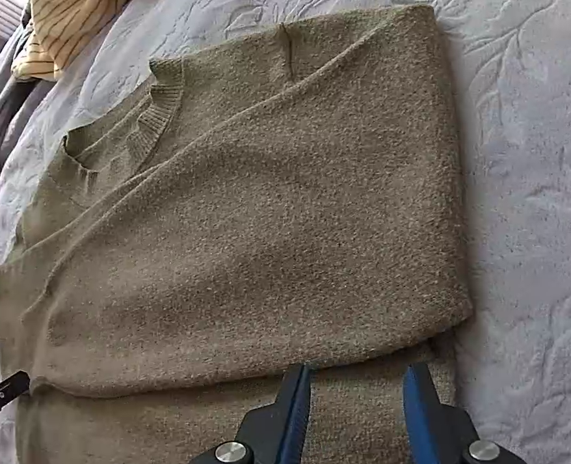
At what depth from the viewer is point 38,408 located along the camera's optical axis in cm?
28.9

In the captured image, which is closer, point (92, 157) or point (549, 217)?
point (549, 217)

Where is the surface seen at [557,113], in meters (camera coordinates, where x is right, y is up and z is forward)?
(0.106, 0.052, 0.130)

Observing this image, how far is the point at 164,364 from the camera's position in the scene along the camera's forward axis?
196mm

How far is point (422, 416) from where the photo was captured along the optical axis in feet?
0.279

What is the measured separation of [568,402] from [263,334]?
0.127 metres

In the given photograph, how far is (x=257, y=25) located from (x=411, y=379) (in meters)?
0.250

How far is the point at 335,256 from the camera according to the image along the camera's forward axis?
0.169 meters

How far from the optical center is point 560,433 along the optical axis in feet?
0.320

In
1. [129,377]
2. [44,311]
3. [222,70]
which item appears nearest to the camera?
[129,377]

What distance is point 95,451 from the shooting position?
219mm

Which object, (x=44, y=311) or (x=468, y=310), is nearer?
(x=468, y=310)

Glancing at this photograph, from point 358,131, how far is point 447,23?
75 mm

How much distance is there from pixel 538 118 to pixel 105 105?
34.4 centimetres

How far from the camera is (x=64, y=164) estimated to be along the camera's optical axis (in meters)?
0.333

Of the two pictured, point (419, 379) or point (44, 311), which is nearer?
point (419, 379)

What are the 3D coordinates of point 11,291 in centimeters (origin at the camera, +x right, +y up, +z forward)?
(-30.5, -5.3, 36.1)

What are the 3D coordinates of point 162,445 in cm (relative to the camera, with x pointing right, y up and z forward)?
(-7.0, -11.1, 18.6)

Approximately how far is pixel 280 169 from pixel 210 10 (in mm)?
176

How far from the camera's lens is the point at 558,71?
132 millimetres

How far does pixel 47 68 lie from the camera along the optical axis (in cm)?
50.9

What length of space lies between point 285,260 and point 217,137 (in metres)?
0.085

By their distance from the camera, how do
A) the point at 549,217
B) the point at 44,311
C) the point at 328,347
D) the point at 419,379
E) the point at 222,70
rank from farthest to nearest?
the point at 44,311 > the point at 222,70 > the point at 328,347 > the point at 549,217 > the point at 419,379
